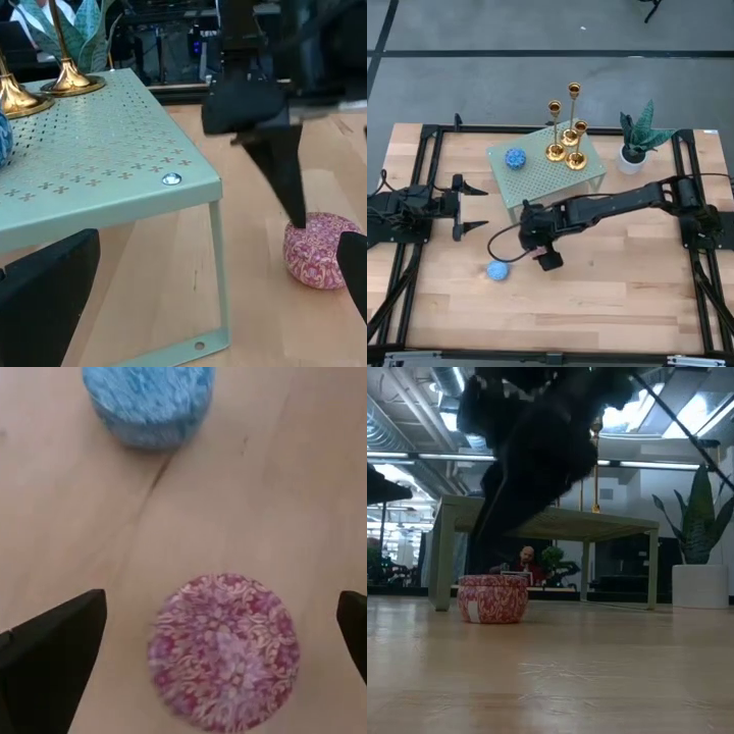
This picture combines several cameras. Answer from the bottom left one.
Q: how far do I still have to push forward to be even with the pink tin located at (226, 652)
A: 1.2 centimeters
